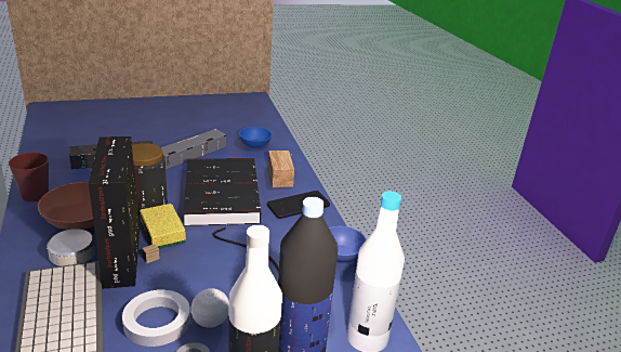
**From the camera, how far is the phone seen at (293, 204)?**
Its depth is about 4.5 feet.

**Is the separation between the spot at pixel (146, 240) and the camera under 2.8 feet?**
no

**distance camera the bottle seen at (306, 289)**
Approximately 2.8 feet.

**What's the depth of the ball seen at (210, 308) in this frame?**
Its depth is about 3.3 feet.

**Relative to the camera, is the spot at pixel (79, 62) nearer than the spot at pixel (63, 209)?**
no

